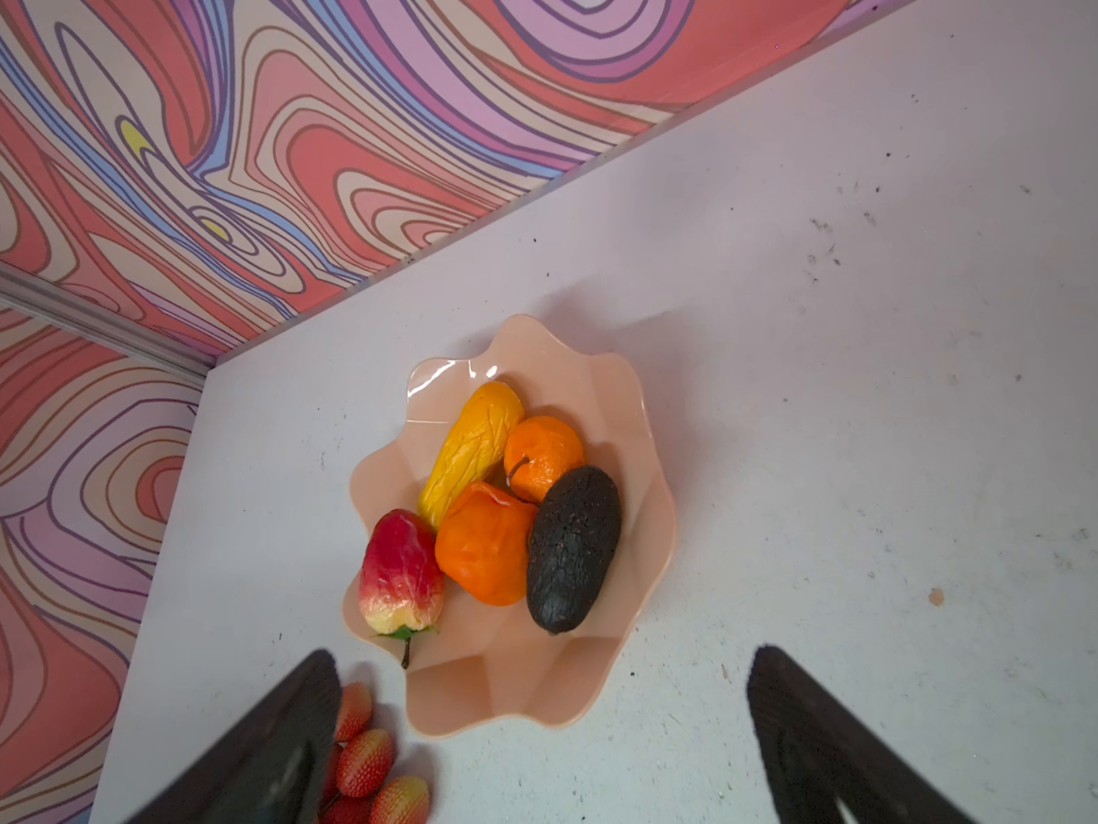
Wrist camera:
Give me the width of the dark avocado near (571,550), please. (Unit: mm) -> 50 millimetres
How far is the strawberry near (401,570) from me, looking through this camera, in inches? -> 11.9 inches
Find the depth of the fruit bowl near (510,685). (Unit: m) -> 0.279 metres
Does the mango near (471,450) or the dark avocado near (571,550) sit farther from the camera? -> the mango
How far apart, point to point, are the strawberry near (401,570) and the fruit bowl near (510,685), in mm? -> 96 millimetres
